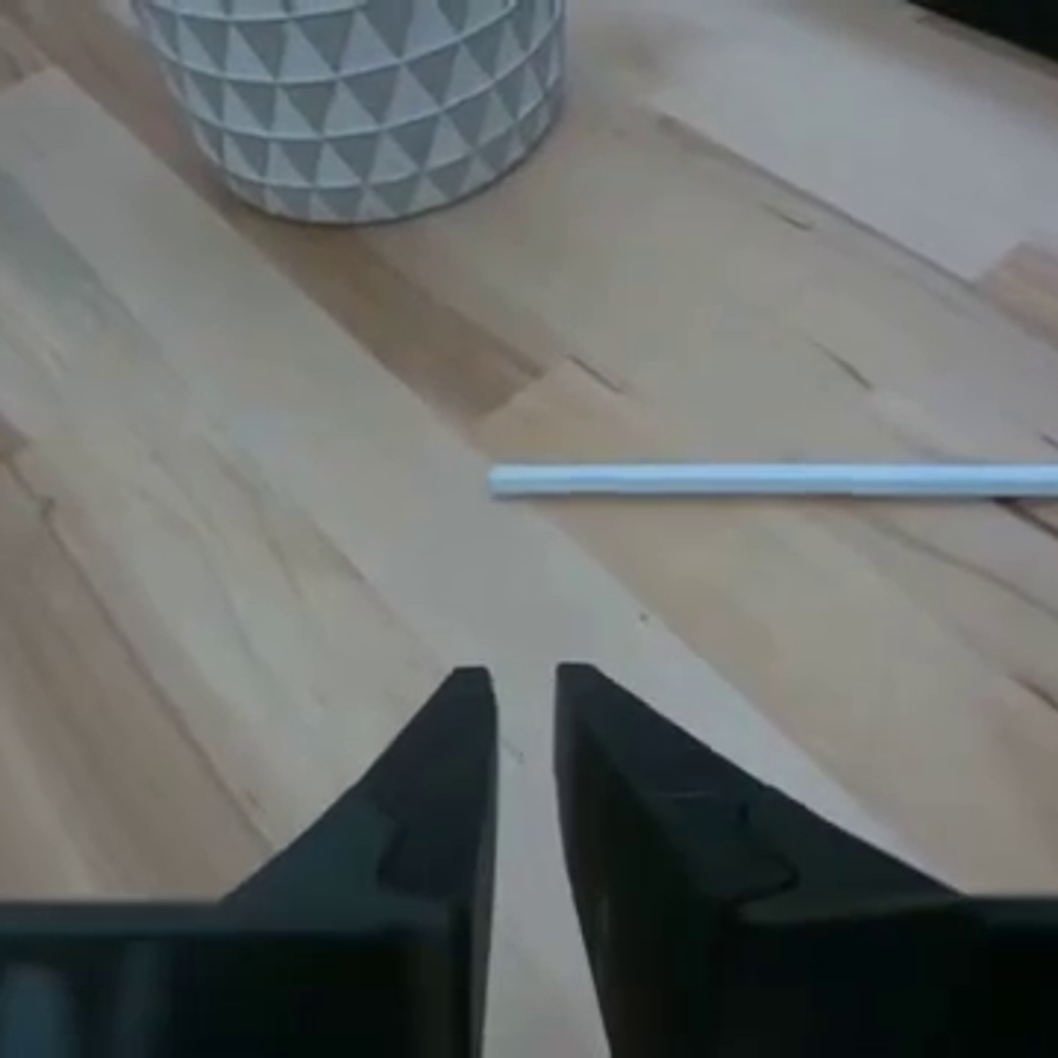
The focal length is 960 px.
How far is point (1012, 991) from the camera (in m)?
0.036
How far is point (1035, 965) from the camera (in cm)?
3.5
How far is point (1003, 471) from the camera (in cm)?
21.6
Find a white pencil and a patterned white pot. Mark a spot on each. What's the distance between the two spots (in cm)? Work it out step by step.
White pencil: at (856, 477), depth ~ 22.1 cm
Patterned white pot: at (348, 92), depth ~ 25.7 cm
Offset in the image plane ~ 16.1 cm
Depth offset = 25.7 - 22.1 = 3.6 cm
Total distance = sqrt(offset in the image plane**2 + depth offset**2) = sqrt(16.1**2 + 3.6**2) = 16.5 cm
